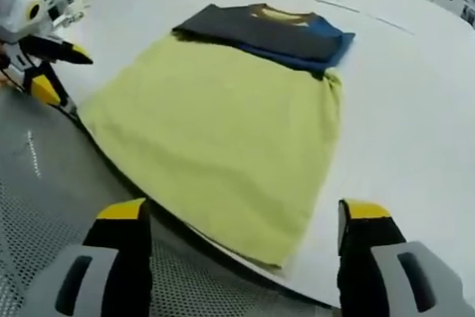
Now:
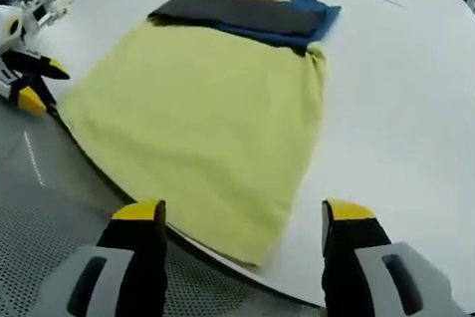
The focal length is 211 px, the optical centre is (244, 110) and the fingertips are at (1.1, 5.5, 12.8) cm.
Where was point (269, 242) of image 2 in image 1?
[289, 247]
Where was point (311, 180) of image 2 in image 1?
[328, 192]
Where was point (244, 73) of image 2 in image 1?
[267, 93]
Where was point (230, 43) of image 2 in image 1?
[252, 63]
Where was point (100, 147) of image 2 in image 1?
[123, 151]
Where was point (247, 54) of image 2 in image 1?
[268, 75]
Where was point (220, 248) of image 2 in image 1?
[243, 251]
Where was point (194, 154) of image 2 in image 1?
[220, 164]
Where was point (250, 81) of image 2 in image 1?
[272, 101]
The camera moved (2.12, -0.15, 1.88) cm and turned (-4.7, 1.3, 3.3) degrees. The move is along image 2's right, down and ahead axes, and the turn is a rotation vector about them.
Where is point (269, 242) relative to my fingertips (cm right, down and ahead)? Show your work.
Same point in image 1: (289, 247)
Lens distortion: too large to triangulate
Depth by eye: about 13.6 cm
Right of the camera: about 1.9 cm
Down from the camera: about 10.0 cm
From the fingertips = (right, down, depth) - fingertips = (1.9, 10.0, 13.6) - (1.1, 5.5, 12.8) = (0.8, 4.5, 0.8) cm
Is that point where the fingertips would close? no
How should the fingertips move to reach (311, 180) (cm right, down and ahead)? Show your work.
Same point in image 1: (328, 192)
Lens distortion: too large to triangulate
Depth by eye: about 16.5 cm
Right of the camera: about 5.7 cm
Down from the camera: about 6.0 cm
From the fingertips = (right, down, depth) - fingertips = (5.7, 6.0, 16.5) - (1.1, 5.5, 12.8) = (4.6, 0.5, 3.7) cm
Is that point where the fingertips would close? no
